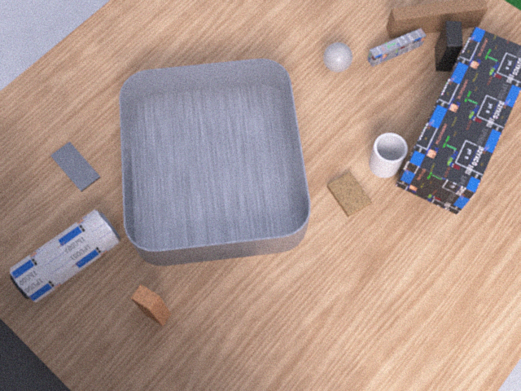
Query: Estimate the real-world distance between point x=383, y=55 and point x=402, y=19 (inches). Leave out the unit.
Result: 2.3
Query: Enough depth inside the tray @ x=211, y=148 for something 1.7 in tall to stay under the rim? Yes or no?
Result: yes
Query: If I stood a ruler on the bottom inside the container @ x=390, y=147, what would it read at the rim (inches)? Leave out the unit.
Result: 1.8
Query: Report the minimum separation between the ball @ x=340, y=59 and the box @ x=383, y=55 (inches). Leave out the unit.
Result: 1.0
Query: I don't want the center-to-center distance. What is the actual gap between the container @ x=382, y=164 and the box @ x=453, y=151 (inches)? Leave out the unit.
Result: 0.2
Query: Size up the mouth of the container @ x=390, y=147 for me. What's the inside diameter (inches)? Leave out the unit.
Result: 1.5
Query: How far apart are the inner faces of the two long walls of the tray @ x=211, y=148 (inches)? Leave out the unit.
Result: 9.0
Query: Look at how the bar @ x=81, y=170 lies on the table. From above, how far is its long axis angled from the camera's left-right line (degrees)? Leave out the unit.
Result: 48
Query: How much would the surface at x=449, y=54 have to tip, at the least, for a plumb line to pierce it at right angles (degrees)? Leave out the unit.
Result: 90
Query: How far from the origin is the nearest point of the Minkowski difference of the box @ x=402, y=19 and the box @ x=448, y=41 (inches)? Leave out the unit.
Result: 1.0
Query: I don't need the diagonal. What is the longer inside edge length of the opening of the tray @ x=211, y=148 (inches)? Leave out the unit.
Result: 10.1
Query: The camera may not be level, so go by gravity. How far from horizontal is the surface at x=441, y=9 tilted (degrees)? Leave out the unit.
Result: 1
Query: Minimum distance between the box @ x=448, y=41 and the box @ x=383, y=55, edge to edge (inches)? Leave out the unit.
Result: 0.7
